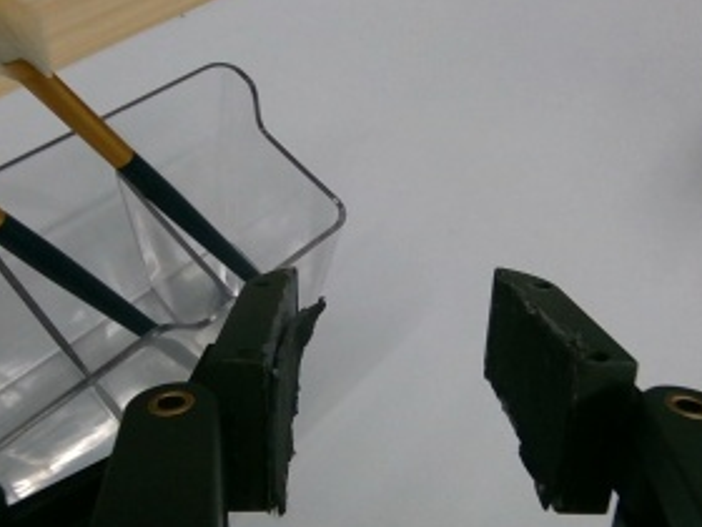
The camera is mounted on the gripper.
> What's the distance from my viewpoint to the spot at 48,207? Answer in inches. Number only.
6.1
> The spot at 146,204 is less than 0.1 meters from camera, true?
nope
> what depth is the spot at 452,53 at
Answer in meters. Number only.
0.347
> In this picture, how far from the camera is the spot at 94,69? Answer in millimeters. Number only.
290
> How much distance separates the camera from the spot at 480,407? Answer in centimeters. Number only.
23.5
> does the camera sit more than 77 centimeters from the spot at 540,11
nope
